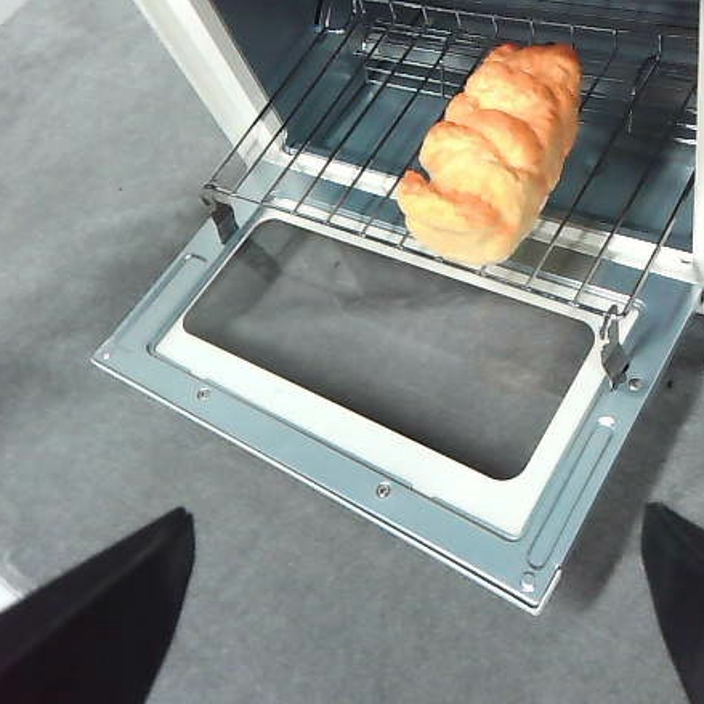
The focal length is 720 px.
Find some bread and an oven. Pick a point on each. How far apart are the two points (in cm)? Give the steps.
Bread: at (497, 148), depth ≈ 30.1 cm
Oven: at (453, 398), depth ≈ 39.0 cm
Gap across the image ≈ 11.1 cm
Depth gap = 39.0 - 30.1 = 8.9 cm
Straight-line distance = √(gap across the image² + depth gap²) = √(11.1² + 8.9²) = 14.2 cm
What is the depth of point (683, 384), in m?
0.36
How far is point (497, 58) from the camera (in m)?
0.32
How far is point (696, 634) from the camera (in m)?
0.10
